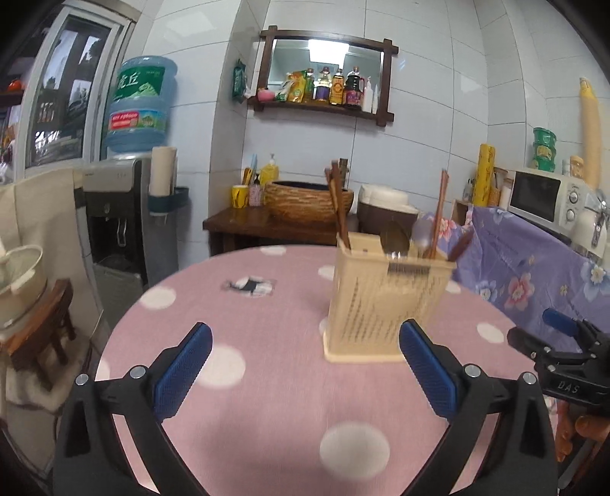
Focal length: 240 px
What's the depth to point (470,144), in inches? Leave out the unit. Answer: 42
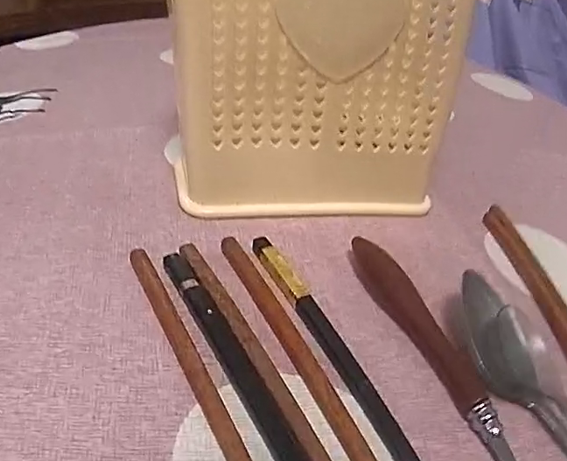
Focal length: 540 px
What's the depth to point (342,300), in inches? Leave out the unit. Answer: 9
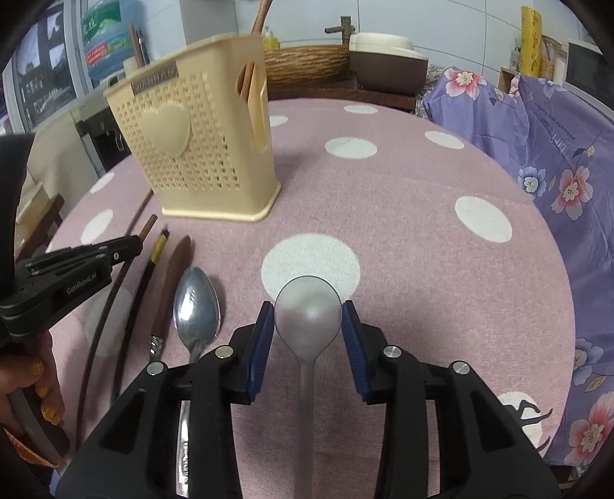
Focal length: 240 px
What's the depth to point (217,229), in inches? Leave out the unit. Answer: 8
